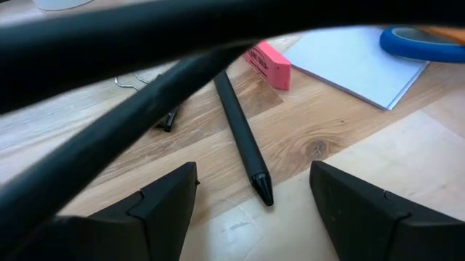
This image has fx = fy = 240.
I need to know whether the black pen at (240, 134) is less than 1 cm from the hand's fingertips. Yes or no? No
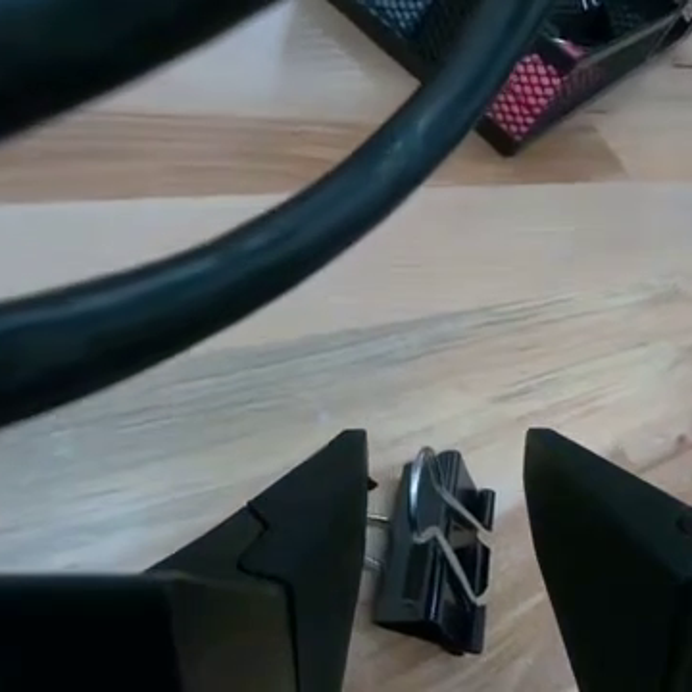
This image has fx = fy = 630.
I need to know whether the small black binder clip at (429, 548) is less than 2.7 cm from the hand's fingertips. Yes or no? Yes
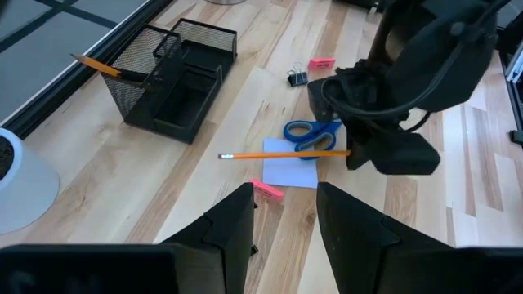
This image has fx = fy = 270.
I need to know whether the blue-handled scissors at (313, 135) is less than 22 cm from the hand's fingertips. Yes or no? No
